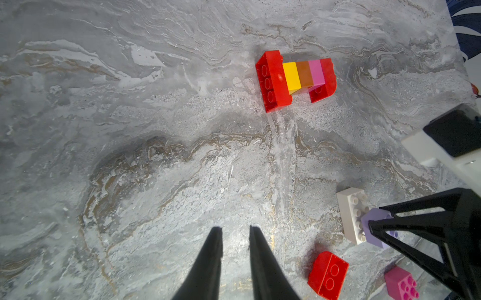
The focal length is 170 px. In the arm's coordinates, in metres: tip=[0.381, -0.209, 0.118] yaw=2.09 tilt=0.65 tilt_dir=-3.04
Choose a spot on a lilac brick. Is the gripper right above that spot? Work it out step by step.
Lilac brick: pixel (366, 217)
Where the gripper would land: (210, 199)
Offset right in the image ≈ 0.208 m
Offset up in the image ≈ -0.030 m
Image right, in the arm's axes = (cos(yaw), sin(yaw)) = (cos(2.09), sin(2.09)) = (-0.496, 0.868)
Image up, in the arm's axes = (-sin(yaw), cos(yaw)) = (-0.868, -0.496)
Move = offset right × image right + offset up × image up = 0.208 × (-0.496, 0.868) + (-0.030) × (-0.868, -0.496) = (-0.077, 0.195) m
Goal = tip + move = (0.381, -0.209) + (-0.077, 0.195) = (0.304, -0.014) m
Distance to move = √((-0.077)² + 0.195²) = 0.210 m
Lined up (within 0.02 m)? 0.210 ≥ 0.02, so no
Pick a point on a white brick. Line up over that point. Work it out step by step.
White brick: pixel (350, 215)
Where the gripper would land: (210, 199)
Offset right in the image ≈ 0.194 m
Offset up in the image ≈ -0.031 m
Image right, in the arm's axes = (cos(yaw), sin(yaw)) = (cos(2.09), sin(2.09)) = (-0.496, 0.868)
Image up, in the arm's axes = (-sin(yaw), cos(yaw)) = (-0.868, -0.496)
Move = offset right × image right + offset up × image up = 0.194 × (-0.496, 0.868) + (-0.031) × (-0.868, -0.496) = (-0.069, 0.184) m
Goal = tip + move = (0.381, -0.209) + (-0.069, 0.184) = (0.312, -0.025) m
Distance to move = √((-0.069)² + 0.184²) = 0.197 m
Lined up to begin with (within 0.02 m)? 0.197 ≥ 0.02, so no
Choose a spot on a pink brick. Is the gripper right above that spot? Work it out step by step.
Pink brick: pixel (399, 283)
Where the gripper would land: (210, 199)
Offset right in the image ≈ 0.277 m
Offset up in the image ≈ -0.126 m
Image right, in the arm's axes = (cos(yaw), sin(yaw)) = (cos(2.09), sin(2.09)) = (-0.496, 0.868)
Image up, in the arm's axes = (-sin(yaw), cos(yaw)) = (-0.868, -0.496)
Move = offset right × image right + offset up × image up = 0.277 × (-0.496, 0.868) + (-0.126) × (-0.868, -0.496) = (-0.028, 0.303) m
Goal = tip + move = (0.381, -0.209) + (-0.028, 0.303) = (0.353, 0.094) m
Distance to move = √((-0.028)² + 0.303²) = 0.304 m
Lined up (within 0.02 m)? 0.304 ≥ 0.02, so no
